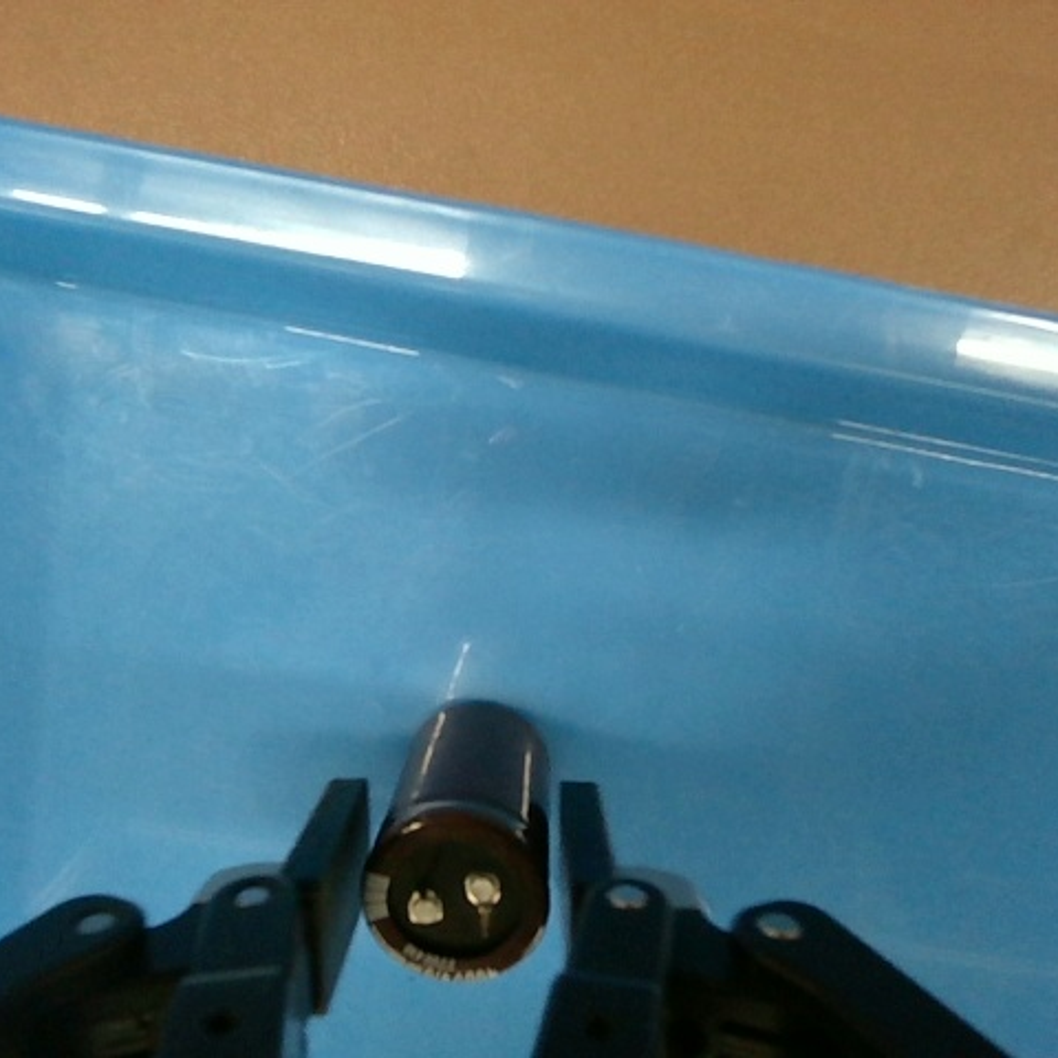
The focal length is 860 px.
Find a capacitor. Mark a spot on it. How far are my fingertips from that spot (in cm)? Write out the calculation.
Where the fingertips would meet: pixel (460, 861), depth: about 16.4 cm
Capacitor: pixel (459, 849), depth: about 13.3 cm
Forward = object depth - fingertip depth = 13.3 - 16.4 = -3.1 cm
Right of the fingertips: about 0.2 cm
Down from the fingertips: about -1.4 cm
Total distance = sqrt(forward^2 + right^2 + down^2) = sqrt((-3.1)^2 + 0.2^2 + (-1.4)^2) = 3.4 cm
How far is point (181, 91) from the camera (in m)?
0.156
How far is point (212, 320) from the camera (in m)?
0.163
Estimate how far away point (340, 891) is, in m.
0.138
